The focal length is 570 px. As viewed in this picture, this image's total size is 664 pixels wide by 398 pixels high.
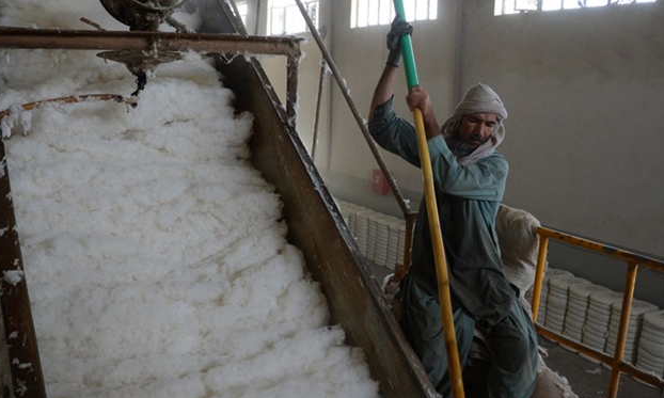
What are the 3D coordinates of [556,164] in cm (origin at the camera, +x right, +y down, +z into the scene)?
(325, -49, 821)

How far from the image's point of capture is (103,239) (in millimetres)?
2782

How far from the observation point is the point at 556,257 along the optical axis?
8271 mm

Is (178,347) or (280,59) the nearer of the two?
(178,347)

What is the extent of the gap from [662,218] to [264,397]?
641 cm

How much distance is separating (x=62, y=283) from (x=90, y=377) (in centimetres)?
50

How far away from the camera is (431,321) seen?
9.33 ft

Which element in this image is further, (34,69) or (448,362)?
(34,69)

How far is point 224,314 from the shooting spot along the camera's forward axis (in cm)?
271

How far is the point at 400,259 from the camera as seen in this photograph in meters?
10.2

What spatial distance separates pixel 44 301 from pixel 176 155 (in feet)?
3.71

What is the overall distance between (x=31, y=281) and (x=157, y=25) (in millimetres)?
1439

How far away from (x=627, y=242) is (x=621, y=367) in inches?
184

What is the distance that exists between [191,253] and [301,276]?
1.89 ft

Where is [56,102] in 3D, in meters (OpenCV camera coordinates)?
(-1.45, -0.50, 3.04)

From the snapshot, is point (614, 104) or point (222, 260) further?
point (614, 104)

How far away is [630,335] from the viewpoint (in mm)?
6688

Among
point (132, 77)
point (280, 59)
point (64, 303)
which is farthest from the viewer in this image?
point (280, 59)

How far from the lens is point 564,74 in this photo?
798 centimetres

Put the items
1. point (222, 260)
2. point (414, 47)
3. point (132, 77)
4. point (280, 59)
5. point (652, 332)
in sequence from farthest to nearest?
point (280, 59)
point (414, 47)
point (652, 332)
point (132, 77)
point (222, 260)

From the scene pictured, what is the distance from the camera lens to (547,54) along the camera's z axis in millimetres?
8174

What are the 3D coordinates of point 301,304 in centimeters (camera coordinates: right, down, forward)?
(-15, 53, 288)

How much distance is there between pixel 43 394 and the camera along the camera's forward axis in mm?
1778
